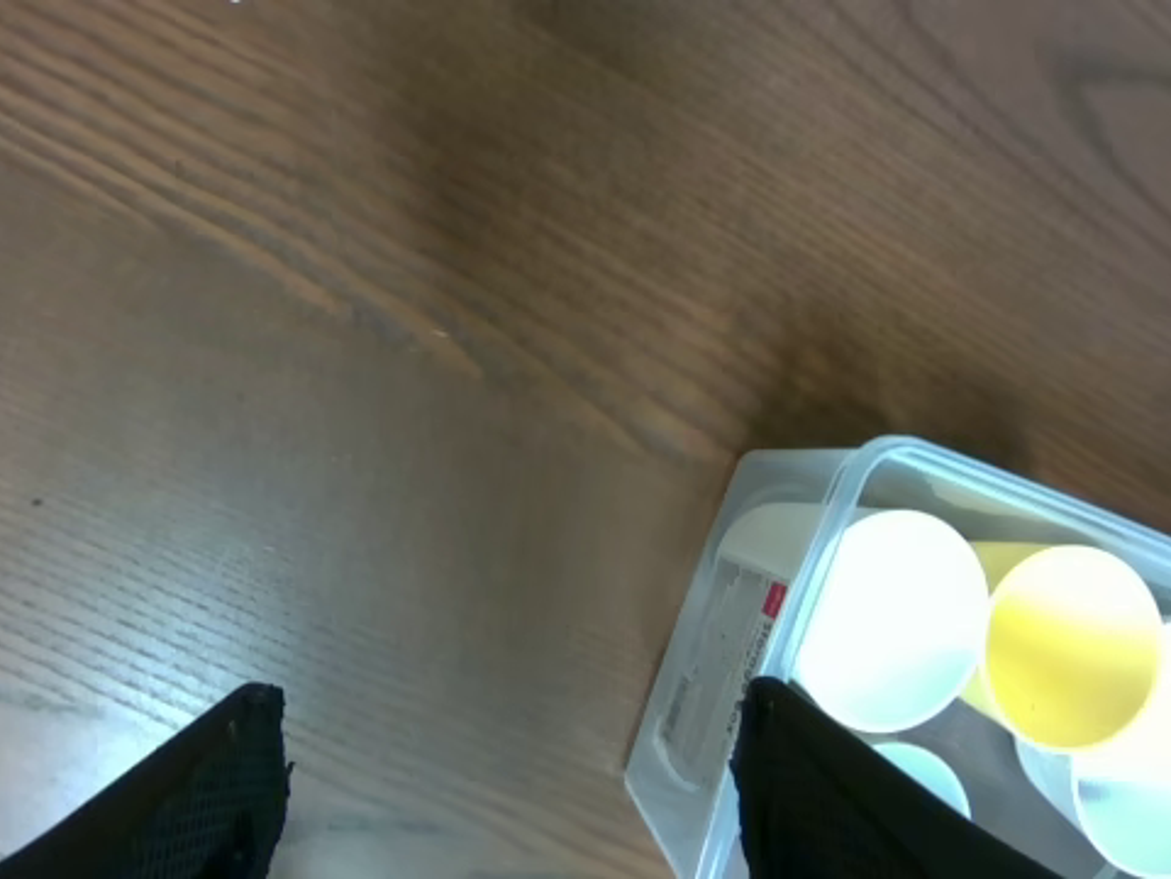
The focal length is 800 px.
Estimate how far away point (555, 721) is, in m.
0.344
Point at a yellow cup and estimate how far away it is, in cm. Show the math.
Position in the image: (1064, 680)
Edges: (1055, 750), (1071, 548)
Size in the image = sqrt((1071 - 1055)^2 + (750 - 548)^2) = 203 px
Physical size: about 7.5 cm
Depth = focal length * physical size / size in the image = 800 * 7.5 / 203 = 29.6 cm
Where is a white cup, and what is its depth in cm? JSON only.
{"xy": [896, 623], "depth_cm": 27.6}
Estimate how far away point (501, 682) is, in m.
0.338
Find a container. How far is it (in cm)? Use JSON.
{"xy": [750, 606], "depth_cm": 28.8}
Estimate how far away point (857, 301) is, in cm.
36.1
